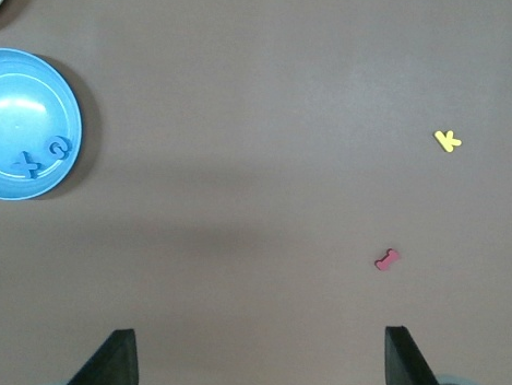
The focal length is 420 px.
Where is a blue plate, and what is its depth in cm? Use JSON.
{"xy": [9, 115], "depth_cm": 57.2}
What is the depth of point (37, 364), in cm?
61.6
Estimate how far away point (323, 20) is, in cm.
56.0
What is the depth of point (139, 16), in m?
0.562
